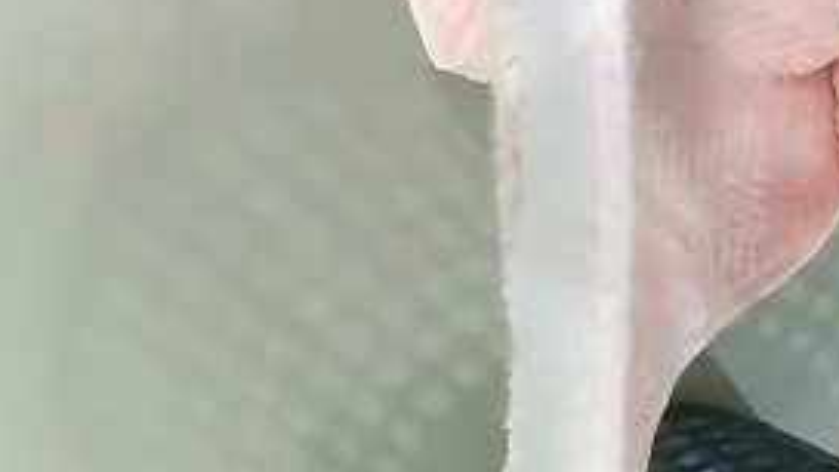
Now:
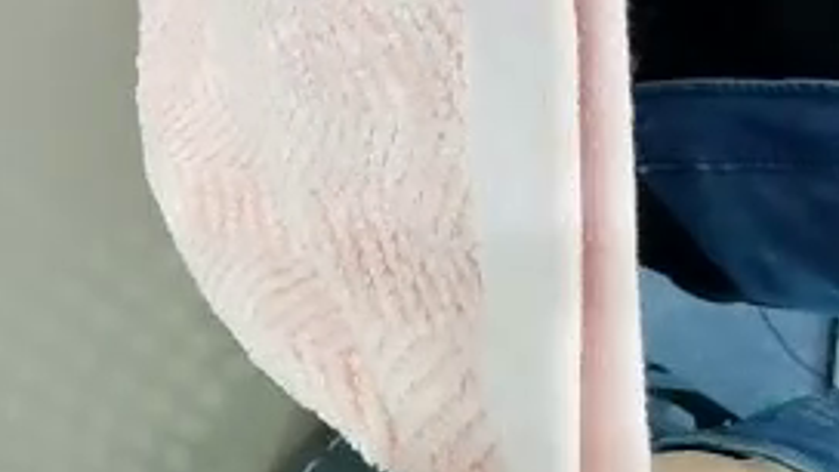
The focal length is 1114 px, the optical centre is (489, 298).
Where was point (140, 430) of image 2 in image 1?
[331, 438]
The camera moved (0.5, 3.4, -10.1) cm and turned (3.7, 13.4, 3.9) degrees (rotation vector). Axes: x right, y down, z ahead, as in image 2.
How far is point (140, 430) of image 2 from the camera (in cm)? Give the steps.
In image 1: (331, 438)
Lens distortion: too large to triangulate
Depth ≈ 56.1 cm
